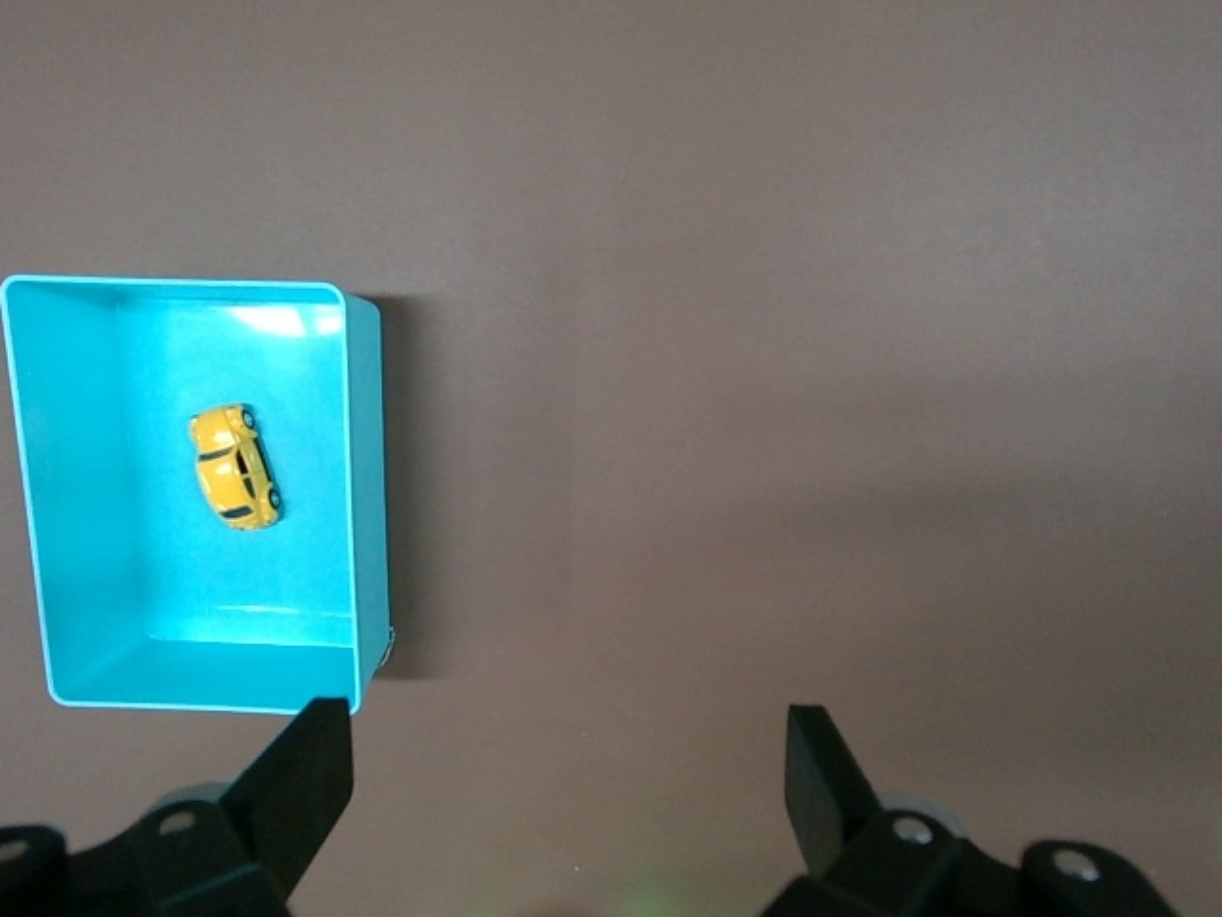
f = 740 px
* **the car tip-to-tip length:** 10.3 centimeters.
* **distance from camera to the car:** 59.4 centimeters.
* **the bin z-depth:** 56.9 centimeters.
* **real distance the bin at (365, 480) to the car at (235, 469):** 11.8 centimeters.
